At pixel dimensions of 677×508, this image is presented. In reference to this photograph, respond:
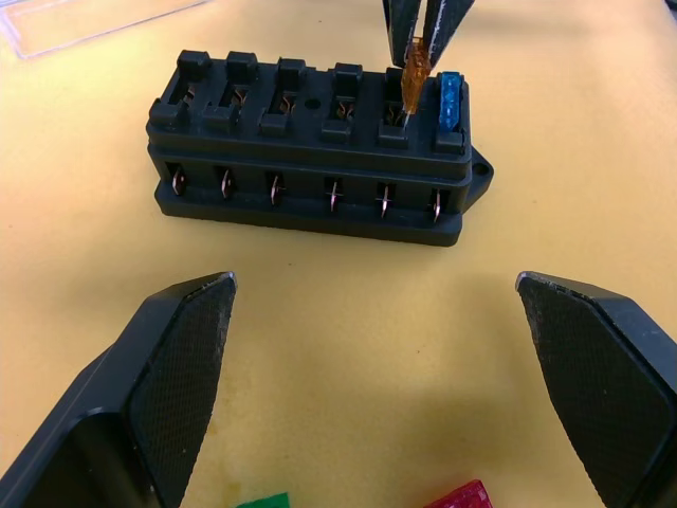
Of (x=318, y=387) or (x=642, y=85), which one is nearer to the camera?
(x=318, y=387)

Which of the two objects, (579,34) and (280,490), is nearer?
(280,490)

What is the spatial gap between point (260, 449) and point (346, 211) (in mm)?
67

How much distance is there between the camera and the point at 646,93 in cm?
16.0

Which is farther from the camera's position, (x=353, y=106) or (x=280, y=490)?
(x=353, y=106)

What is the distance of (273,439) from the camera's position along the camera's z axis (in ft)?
0.331

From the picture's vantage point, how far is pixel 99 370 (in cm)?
6.1

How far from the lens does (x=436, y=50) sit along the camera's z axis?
0.102m

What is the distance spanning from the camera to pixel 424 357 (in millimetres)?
109

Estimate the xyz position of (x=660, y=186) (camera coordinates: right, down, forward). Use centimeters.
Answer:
(10.8, -2.0, 13.4)

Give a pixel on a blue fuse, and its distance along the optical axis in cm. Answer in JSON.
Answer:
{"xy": [452, 101], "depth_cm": 11.1}

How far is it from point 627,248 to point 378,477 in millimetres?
98

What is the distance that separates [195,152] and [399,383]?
84 millimetres

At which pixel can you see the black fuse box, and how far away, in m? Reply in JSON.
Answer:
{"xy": [318, 159], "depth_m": 0.112}

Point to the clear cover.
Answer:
[86,23]

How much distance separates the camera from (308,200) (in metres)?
0.123

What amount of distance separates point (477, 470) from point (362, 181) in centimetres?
7.7

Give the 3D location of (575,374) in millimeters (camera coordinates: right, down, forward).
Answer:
(45, 24, 76)

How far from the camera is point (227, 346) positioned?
4.47 inches

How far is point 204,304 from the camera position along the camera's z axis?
81 millimetres
